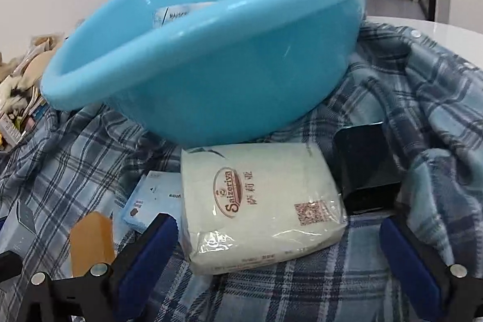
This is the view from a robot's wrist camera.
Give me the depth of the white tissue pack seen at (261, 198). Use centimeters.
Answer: 11.1cm
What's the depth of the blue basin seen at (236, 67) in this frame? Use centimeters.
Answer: 10.6cm
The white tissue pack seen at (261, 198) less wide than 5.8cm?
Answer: no
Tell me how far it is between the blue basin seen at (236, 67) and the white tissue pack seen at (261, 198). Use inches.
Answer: 2.3in
